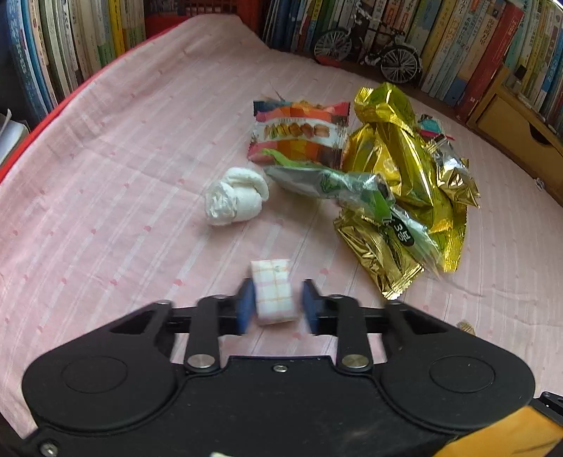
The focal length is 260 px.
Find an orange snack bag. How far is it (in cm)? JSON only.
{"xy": [298, 132], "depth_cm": 19.2}
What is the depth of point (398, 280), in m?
0.17
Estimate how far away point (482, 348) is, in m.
0.05
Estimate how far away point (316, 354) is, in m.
0.15
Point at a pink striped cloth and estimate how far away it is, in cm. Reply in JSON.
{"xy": [105, 169], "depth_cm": 20.1}
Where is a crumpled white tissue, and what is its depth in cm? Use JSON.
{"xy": [235, 200], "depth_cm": 17.3}
